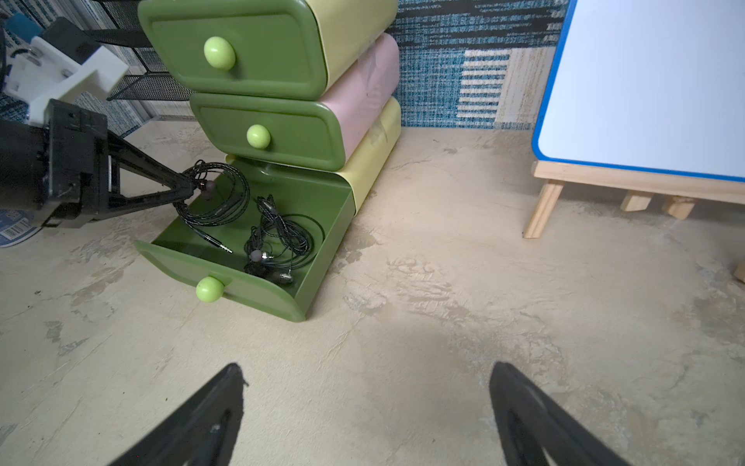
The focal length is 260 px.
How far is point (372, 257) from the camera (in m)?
0.314
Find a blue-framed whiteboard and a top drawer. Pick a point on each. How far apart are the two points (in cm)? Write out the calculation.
Blue-framed whiteboard: pixel (642, 105), depth ≈ 21.9 cm
Top drawer: pixel (244, 47), depth ≈ 23.1 cm
Offset in the image plane ≈ 34.4 cm
Depth offset = 23.1 - 21.9 = 1.2 cm
Straight-line distance = √(offset in the image plane² + depth offset²) = √(34.4² + 1.2²) = 34.4 cm
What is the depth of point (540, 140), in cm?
25.5
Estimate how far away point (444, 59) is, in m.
0.448
